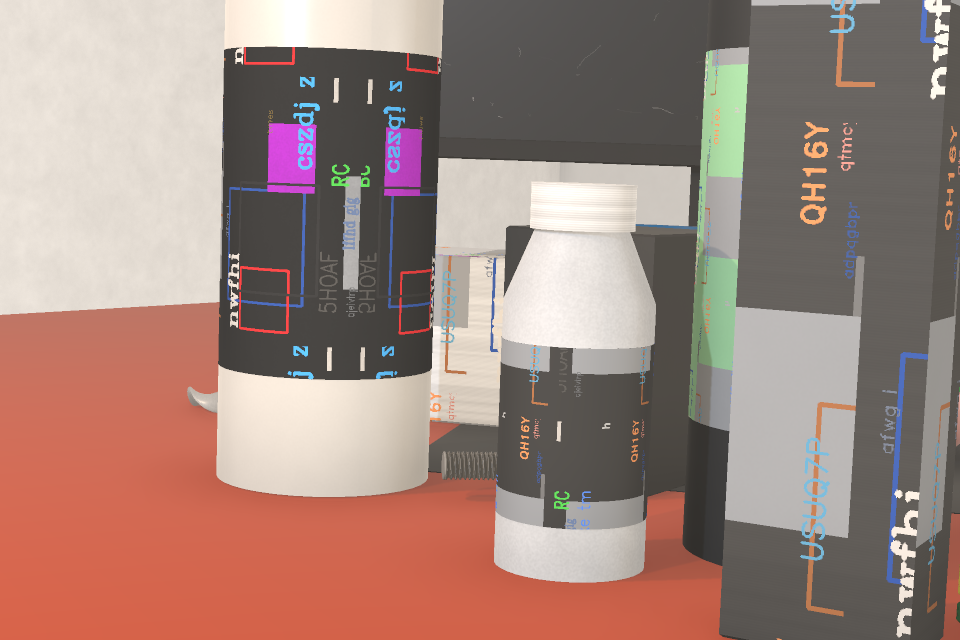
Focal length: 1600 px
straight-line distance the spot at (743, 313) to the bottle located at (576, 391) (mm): 66
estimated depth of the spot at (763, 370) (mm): 385
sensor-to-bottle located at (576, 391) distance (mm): 437
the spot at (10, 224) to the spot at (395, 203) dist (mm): 2711
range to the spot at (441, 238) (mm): 4208
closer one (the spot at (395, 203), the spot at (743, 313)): spot at (743, 313)
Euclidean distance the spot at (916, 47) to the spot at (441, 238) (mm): 3855
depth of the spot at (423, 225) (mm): 551
